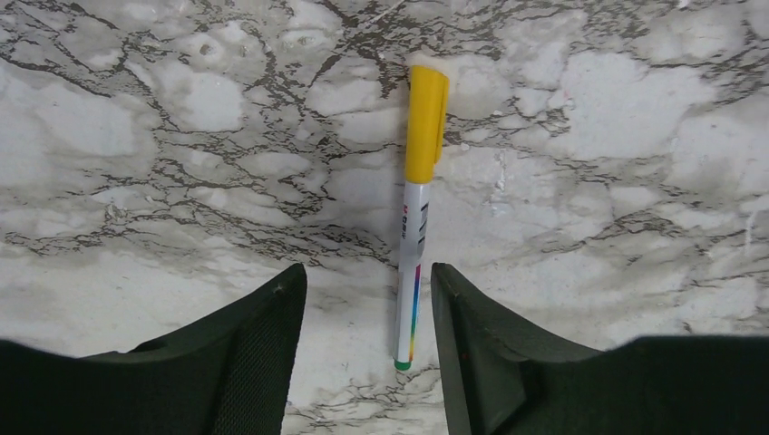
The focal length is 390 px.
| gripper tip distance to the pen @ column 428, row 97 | 67 millimeters |
